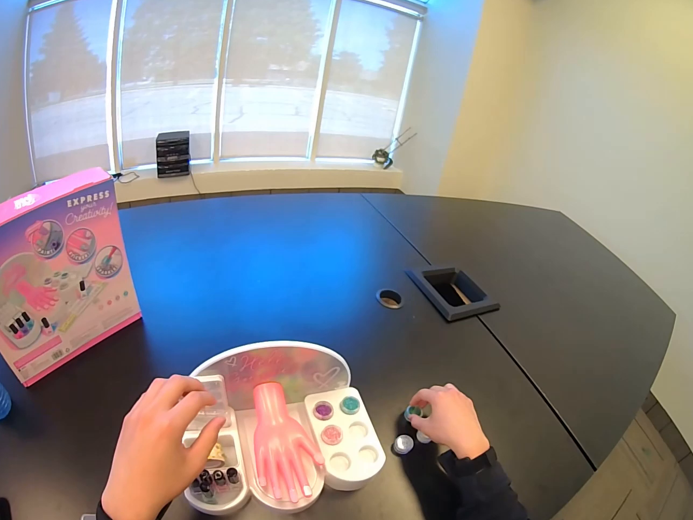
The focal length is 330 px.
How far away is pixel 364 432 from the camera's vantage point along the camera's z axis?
43.9 cm

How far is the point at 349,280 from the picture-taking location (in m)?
0.820

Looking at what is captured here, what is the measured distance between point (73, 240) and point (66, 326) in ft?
0.528

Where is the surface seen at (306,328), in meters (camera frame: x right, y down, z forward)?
(-0.080, 0.136, 0.644)

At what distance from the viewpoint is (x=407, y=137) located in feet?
9.433

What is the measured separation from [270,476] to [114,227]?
46.2cm

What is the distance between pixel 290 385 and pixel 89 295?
1.278ft

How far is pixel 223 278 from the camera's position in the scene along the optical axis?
2.535 feet

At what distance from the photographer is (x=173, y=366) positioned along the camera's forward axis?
1.735 feet

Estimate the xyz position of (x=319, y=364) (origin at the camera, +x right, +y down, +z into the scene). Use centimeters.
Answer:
(-4.3, 16.8, 51.4)

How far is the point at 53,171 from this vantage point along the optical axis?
6.041 ft

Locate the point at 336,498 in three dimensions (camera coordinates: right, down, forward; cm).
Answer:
(-1.1, 33.8, 38.3)

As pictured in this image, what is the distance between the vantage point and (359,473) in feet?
1.274

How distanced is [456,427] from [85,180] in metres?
0.666

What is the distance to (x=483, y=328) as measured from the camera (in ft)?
2.417

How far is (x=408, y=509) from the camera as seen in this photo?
378 millimetres
